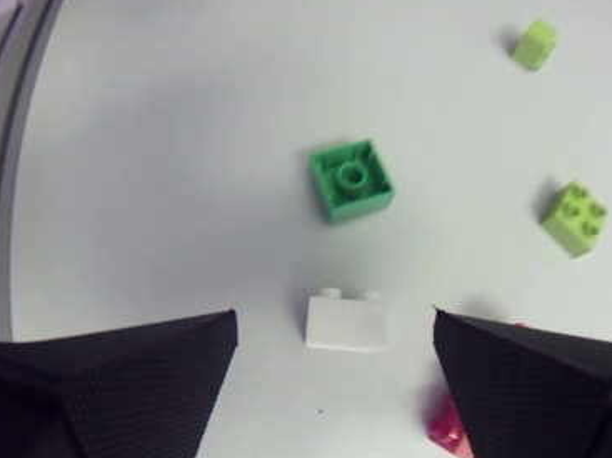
The white brick at pixel (347, 317) has a width of 2.0 cm.
From one end to the other, the white brick at pixel (347, 317) is roughly 3.1 cm.
Of the white brick at pixel (347, 317) and the green brick at pixel (354, 179), the one in front from the camera's view is the white brick.
The estimated distance from the white brick at pixel (347, 317) to the green brick at pixel (354, 179) is 7.0 cm.
